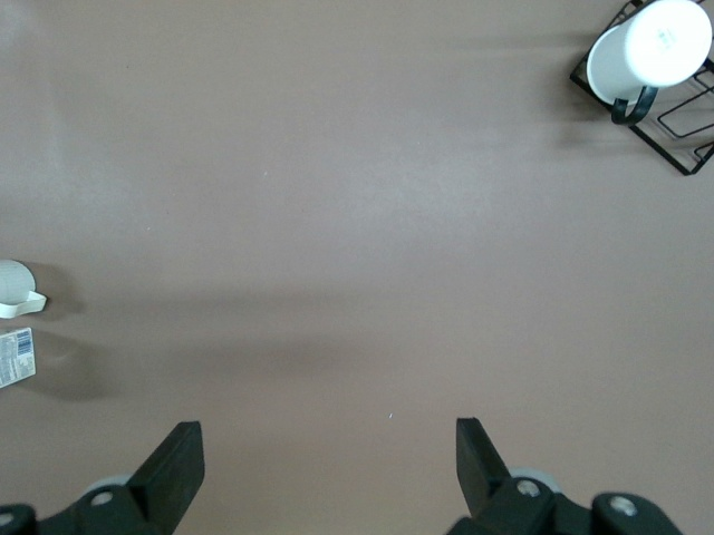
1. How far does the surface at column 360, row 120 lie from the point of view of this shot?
Depth: 60.2 cm.
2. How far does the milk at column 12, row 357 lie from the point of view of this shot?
Depth: 60.7 cm.
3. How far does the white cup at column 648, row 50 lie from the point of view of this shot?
Depth: 45.4 cm.
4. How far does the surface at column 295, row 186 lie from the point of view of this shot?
Depth: 61.2 cm.
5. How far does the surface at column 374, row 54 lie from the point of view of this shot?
Depth: 59.3 cm.
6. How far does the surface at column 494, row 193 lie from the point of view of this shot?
Depth: 61.2 cm.
